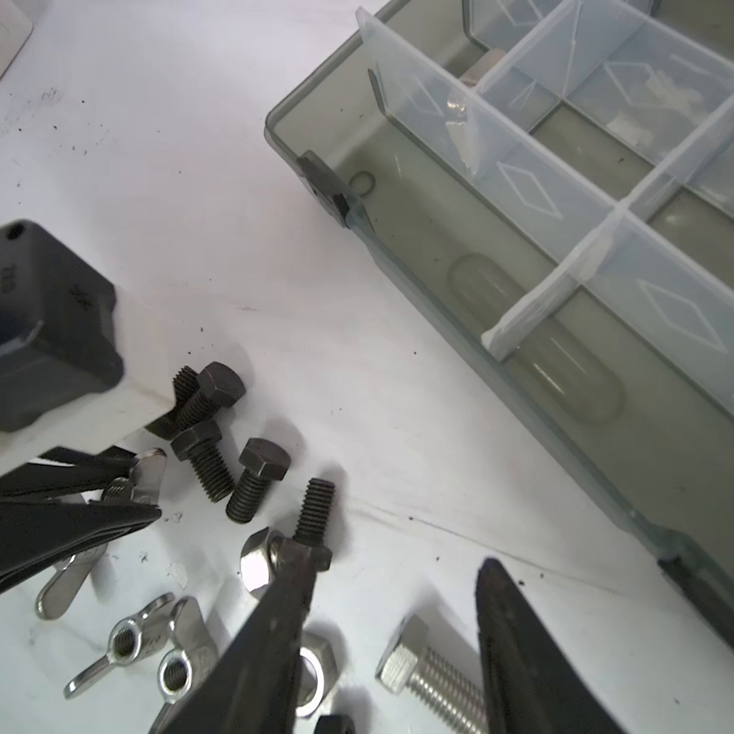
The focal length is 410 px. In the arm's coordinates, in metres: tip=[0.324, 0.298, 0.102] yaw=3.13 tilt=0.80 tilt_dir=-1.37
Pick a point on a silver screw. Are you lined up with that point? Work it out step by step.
Silver screw: at (426, 679)
Going straight down, the gripper lands at: (429, 536)
Gap right in the image ≈ 0.000 m
Gap up in the image ≈ -0.044 m
Image right, in the arm's axes = (cos(yaw), sin(yaw)) = (cos(3.13), sin(3.13)) = (-1.000, 0.012)
Image up, in the arm's axes = (-sin(yaw), cos(yaw)) = (-0.012, -1.000)
Move = gap right × image right + gap up × image up = 0.000 × (-1.000, 0.012) + (-0.044) × (-0.012, -1.000) = (0.001, 0.044) m
New position = tip + move = (0.324, 0.298) + (0.001, 0.044) = (0.325, 0.342) m
Length of the move = √(0.001² + 0.044²) = 0.044 m
Lined up (within 0.02 m)? 0.044 ≥ 0.02, so no
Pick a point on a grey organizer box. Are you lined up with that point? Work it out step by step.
Grey organizer box: at (610, 210)
Going straight down, the gripper lands at: (429, 536)
Gap right in the image ≈ 0.073 m
Gap up in the image ≈ 0.102 m
Image right, in the arm's axes = (cos(yaw), sin(yaw)) = (cos(3.13), sin(3.13)) = (-1.000, 0.012)
Image up, in the arm's axes = (-sin(yaw), cos(yaw)) = (-0.012, -1.000)
Move = gap right × image right + gap up × image up = 0.073 × (-1.000, 0.012) + 0.102 × (-0.012, -1.000) = (-0.074, -0.101) m
New position = tip + move = (0.324, 0.298) + (-0.074, -0.101) = (0.250, 0.197) m
Length of the move = √((-0.074)² + (-0.101)²) = 0.125 m
Lined up (within 0.02 m)? 0.125 ≥ 0.02, so no
